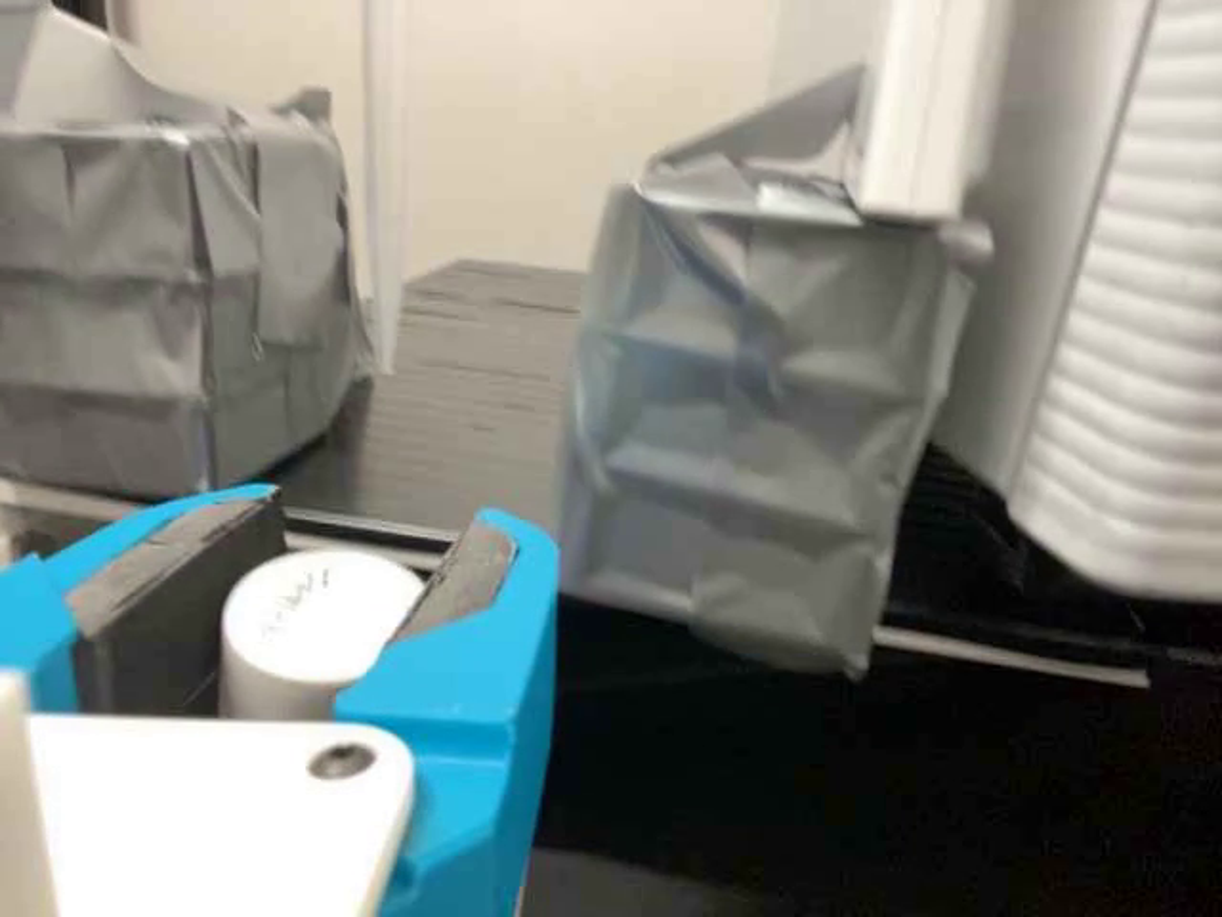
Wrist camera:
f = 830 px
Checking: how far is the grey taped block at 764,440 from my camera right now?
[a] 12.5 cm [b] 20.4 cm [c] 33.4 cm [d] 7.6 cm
[b] 20.4 cm
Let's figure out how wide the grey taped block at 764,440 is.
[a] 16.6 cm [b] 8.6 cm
[b] 8.6 cm
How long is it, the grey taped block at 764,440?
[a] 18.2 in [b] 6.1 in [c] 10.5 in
[b] 6.1 in
